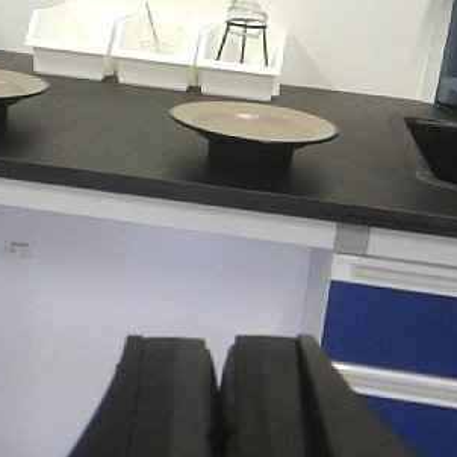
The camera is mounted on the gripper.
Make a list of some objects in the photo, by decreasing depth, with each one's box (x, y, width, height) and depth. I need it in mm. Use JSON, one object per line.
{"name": "white plastic bin", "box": [26, 5, 104, 75], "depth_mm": 1539}
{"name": "white plastic bin", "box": [112, 12, 94, 79], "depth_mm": 1369}
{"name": "white plastic bin", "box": [197, 24, 91, 77], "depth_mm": 1366}

